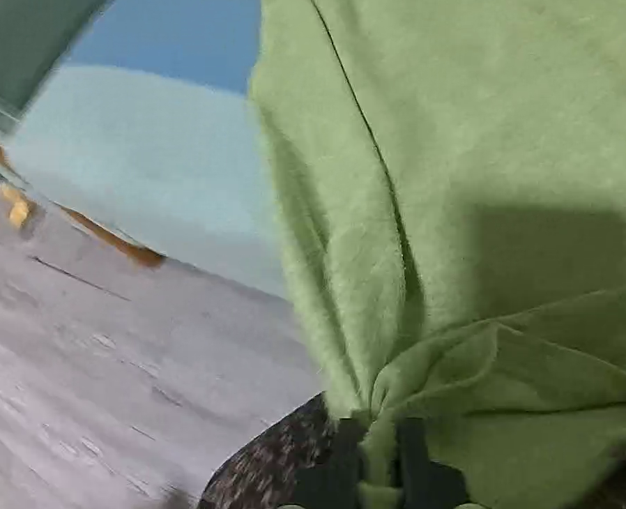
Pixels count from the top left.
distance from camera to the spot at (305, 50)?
22 centimetres or so.
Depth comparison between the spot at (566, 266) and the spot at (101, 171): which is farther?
The spot at (101, 171) is the more distant one.
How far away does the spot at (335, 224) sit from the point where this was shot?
Looks like 17 centimetres.
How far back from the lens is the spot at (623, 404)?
Roughly 13 centimetres.
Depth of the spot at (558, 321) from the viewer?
I'd say 14 centimetres.
